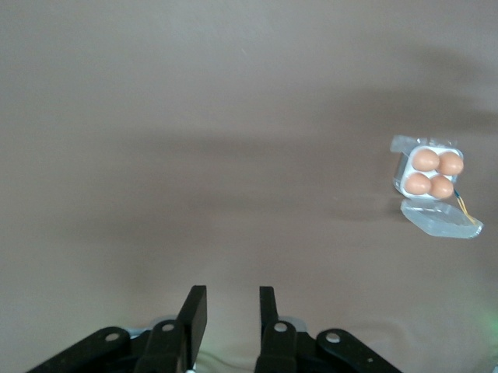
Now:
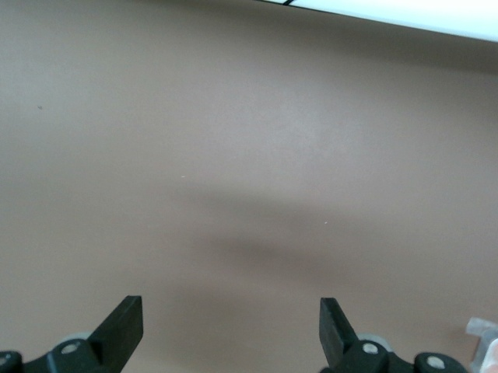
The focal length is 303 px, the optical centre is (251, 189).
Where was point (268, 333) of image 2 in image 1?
[201, 187]
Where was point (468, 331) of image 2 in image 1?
[392, 149]
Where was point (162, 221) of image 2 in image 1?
[44, 76]
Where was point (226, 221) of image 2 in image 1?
[125, 64]
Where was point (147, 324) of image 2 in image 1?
[65, 205]
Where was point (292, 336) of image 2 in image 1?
[227, 186]
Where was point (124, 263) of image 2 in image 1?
[12, 139]
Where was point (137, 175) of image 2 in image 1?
out of view
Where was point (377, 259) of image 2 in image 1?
[303, 87]
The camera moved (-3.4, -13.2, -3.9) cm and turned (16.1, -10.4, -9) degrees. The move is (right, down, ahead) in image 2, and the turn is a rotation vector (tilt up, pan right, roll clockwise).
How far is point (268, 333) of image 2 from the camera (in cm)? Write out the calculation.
Match in image 1: (201, 187)
Lens distortion: small
Corrected for the turn = (201, 187) rotated by (-16.1, 10.4, 9) degrees = (250, 270)
Disparity in y = 270 - 333 = -63 px
Pixels from centre = 270 - 189 = 81 px
Depth = (focal length · move down - pixels from centre · move ahead) / disparity = (303 · (-13.2) - 81 · (-3.9)) / (-63) = (-3999.6 - (-315.9)) / (-63) = -3683.7 / (-63) = 58.5 cm
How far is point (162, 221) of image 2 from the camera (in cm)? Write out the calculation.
Match in image 1: (44, 76)
Lens distortion: small
Corrected for the turn = (44, 76) rotated by (-16.1, 10.4, 9) degrees = (137, 150)
Disparity in y = 150 - 221 = -71 px
Pixels from centre = 150 - 189 = -39 px
Depth = (focal length · move down - pixels from centre · move ahead) / disparity = (303 · (-13.2) - (-39) · (-3.9)) / (-71) = (-3999.6 - 152.1) / (-71) = -4151.7 / (-71) = 58.5 cm
